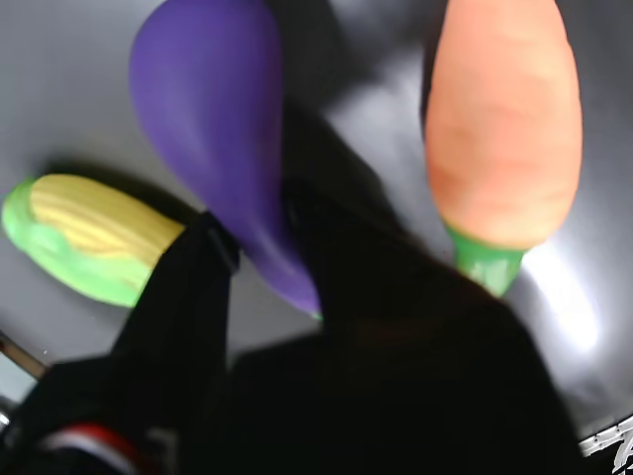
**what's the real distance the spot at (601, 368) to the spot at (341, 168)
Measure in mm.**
231 mm

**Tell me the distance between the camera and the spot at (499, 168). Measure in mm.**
101 mm

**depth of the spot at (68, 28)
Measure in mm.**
129 mm

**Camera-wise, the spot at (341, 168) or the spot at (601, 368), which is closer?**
the spot at (341, 168)

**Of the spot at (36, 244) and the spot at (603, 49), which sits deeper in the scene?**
the spot at (36, 244)

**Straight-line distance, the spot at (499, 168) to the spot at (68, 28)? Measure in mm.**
163 mm

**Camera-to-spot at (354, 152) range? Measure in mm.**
151 mm

